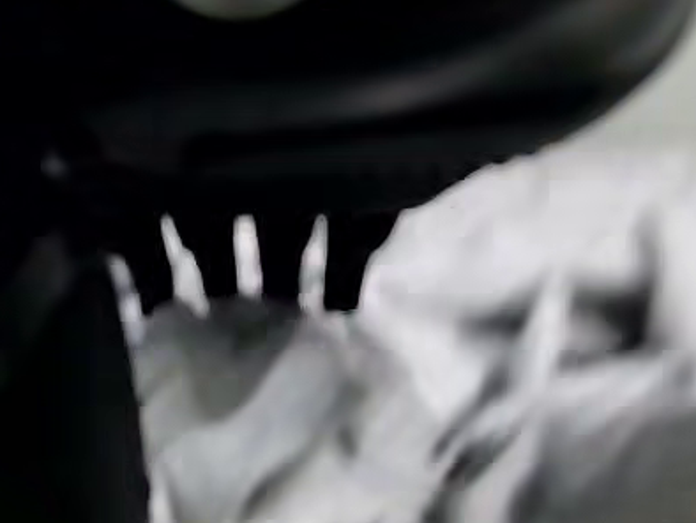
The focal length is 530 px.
**How much distance separates the camera from the point at 454,419?**
Approximately 123 millimetres.

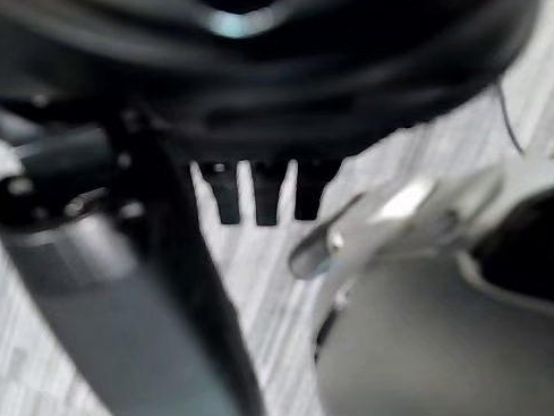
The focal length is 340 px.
**How much distance separates the camera from the point at 24,278?**
Approximately 61 millimetres.

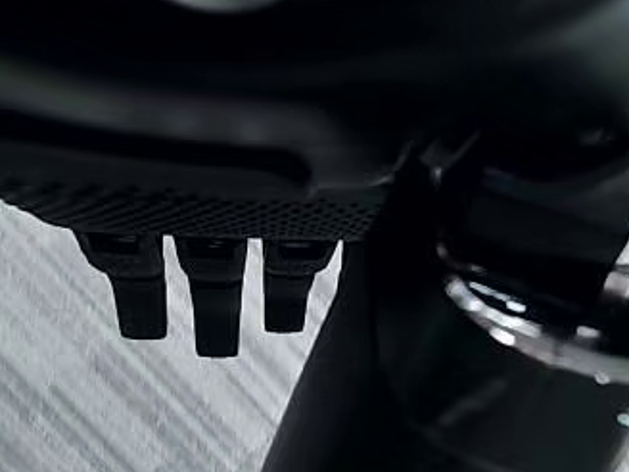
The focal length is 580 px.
**How much distance separates the camera from the point at 0,290?**
Approximately 578 millimetres.

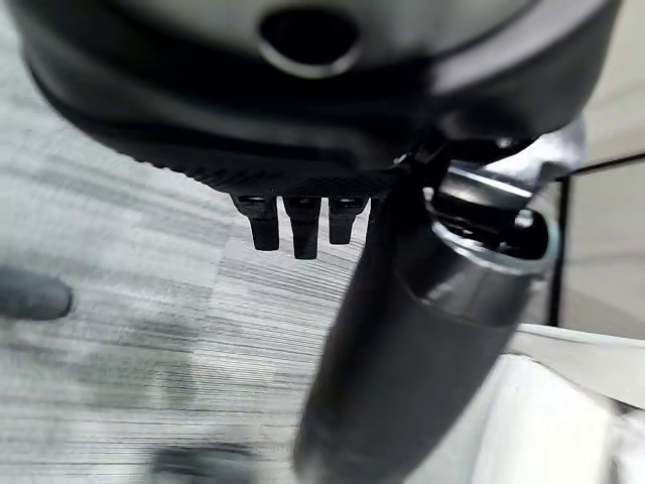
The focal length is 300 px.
**How much distance separates the camera from the point at 327,295?**
Approximately 628 millimetres.

